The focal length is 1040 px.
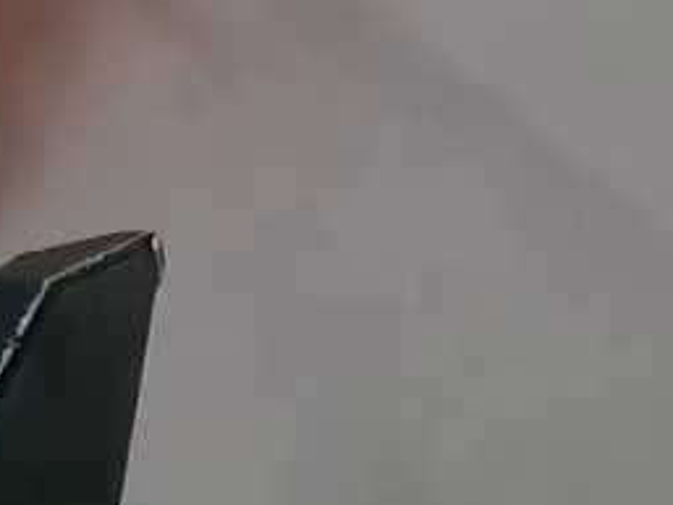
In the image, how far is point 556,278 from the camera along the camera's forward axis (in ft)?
0.618

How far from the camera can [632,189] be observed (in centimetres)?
19.5

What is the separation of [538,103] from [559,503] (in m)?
0.088

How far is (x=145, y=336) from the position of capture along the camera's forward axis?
0.332 ft

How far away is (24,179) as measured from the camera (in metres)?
0.234

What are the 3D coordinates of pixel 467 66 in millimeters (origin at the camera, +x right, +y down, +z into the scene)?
(29, -41, 223)

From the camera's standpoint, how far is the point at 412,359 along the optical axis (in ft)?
0.612

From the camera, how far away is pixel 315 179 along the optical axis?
215 millimetres

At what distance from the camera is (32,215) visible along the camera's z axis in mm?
227

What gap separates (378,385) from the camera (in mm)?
184

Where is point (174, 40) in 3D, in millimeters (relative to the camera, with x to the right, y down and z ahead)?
(-38, -51, 246)

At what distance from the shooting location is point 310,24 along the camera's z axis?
0.239m

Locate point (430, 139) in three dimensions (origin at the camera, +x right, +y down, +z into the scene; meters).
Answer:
(0.020, -0.024, 0.214)
